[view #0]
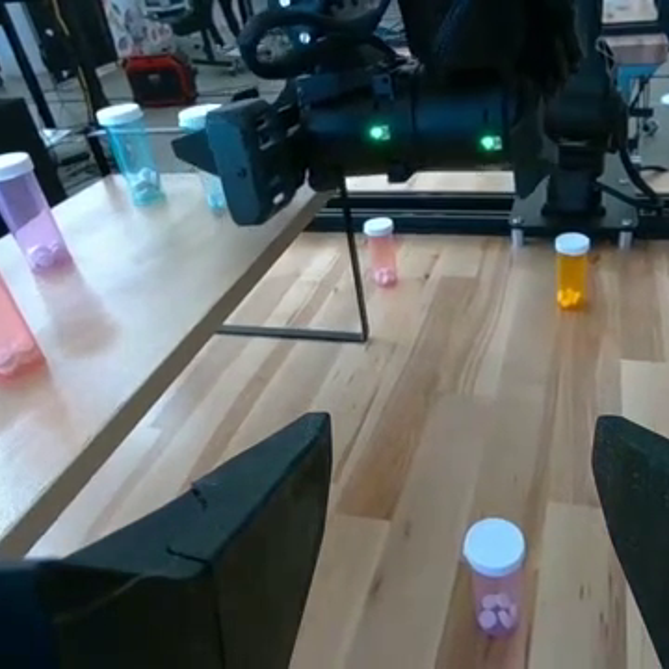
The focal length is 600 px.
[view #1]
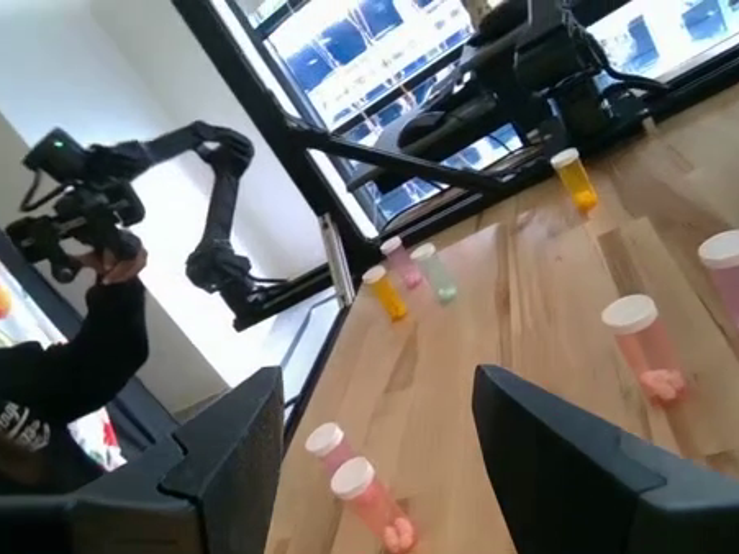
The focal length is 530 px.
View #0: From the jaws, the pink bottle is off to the right as seen in the photo.
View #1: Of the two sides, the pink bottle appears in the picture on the right.
